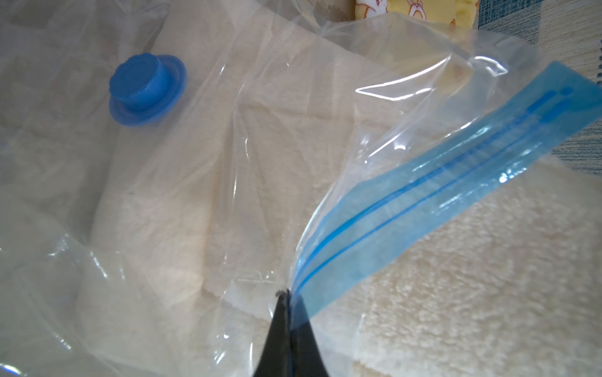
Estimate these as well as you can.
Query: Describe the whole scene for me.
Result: A clear plastic bag with a round blue cap and a blue zip strip lies over pale, fluffy-looking fabric. A dark gripper at the bottom edge is at the end of the blue strip. Something yellow and some dark woven-looking fabric show along the top.
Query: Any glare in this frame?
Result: Yes, there are bright reflections on the clear plastic.
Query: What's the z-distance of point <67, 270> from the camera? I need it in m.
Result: 0.156 metres from the camera.
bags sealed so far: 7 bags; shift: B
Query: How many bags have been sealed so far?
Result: 7 bags
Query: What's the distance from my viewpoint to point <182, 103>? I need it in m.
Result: It's about 0.158 metres away.
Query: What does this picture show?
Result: A dark gripper at the blue zip strip of a clear plastic bag, with pale fabric beneath the plastic.
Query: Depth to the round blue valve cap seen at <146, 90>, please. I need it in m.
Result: 0.157 metres, roughly.
